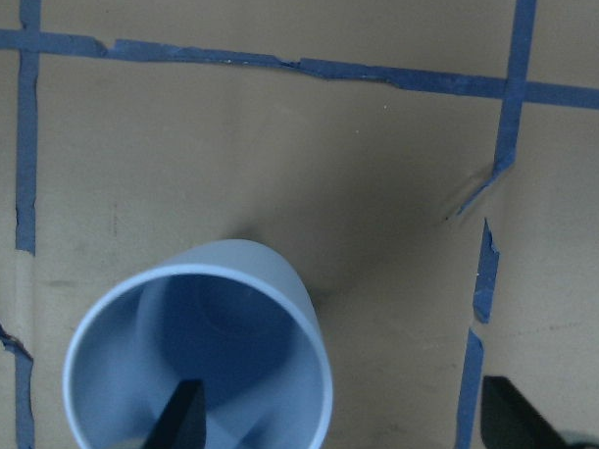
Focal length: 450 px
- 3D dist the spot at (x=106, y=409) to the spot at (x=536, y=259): 205 millimeters
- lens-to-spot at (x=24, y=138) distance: 224 millimeters
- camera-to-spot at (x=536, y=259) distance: 229 millimeters
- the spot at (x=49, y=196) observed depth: 228 millimeters
